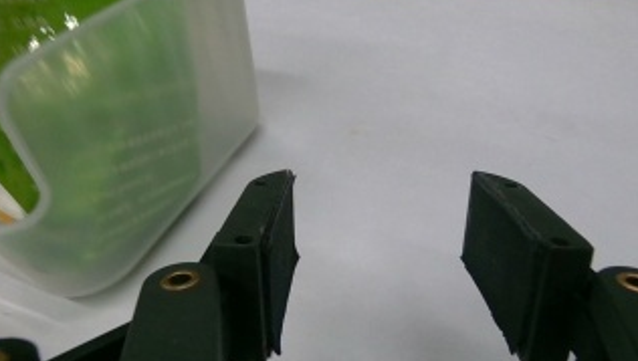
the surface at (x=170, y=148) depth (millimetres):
170
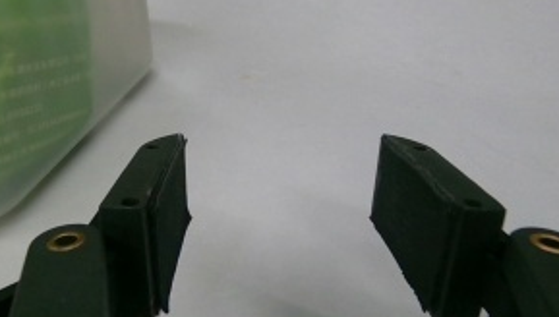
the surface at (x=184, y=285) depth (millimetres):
132
